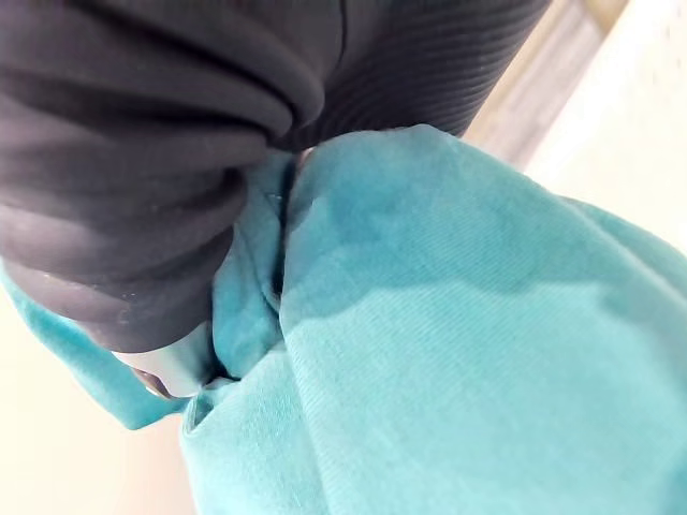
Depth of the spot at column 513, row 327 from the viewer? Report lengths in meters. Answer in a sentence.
Looking through the camera, the spot at column 513, row 327 is about 0.071 m away.
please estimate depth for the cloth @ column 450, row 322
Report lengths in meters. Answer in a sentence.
Seen from the camera, the cloth @ column 450, row 322 lies at a depth of 0.070 m.
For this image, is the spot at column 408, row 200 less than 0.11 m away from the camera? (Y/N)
Y
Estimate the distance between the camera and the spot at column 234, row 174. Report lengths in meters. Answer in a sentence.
The spot at column 234, row 174 lies at roughly 0.062 m from the camera.
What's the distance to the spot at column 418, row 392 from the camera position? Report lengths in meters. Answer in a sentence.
Looking through the camera, the spot at column 418, row 392 is about 0.070 m away.
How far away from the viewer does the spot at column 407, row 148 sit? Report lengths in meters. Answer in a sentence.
Along the camera's viewing axis, the spot at column 407, row 148 is 0.075 m out.
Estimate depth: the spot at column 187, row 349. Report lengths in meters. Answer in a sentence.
In this image, the depth of the spot at column 187, row 349 is roughly 0.075 m.
